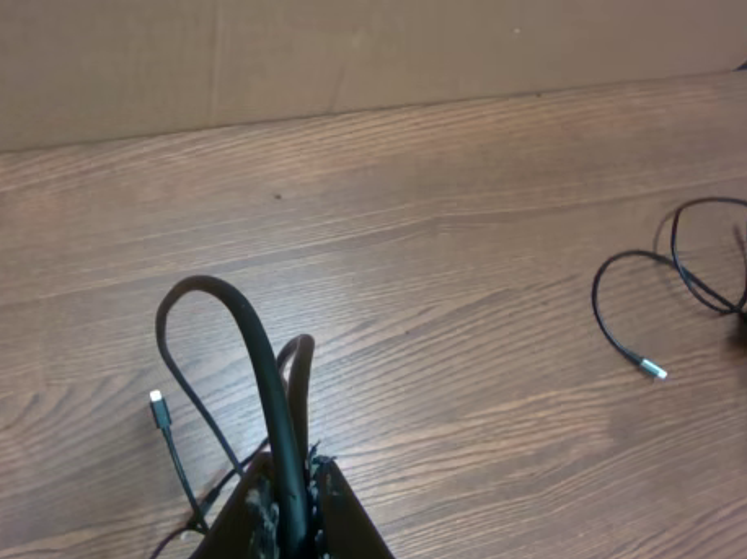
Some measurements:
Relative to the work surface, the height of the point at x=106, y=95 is 0.067 metres.
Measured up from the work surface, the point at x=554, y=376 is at 0.000 metres.
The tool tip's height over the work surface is 0.417 metres.
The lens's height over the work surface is 0.516 metres.
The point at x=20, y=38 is 0.142 metres above the work surface.
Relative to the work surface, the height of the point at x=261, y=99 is 0.036 metres.
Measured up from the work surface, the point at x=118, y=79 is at 0.088 metres.
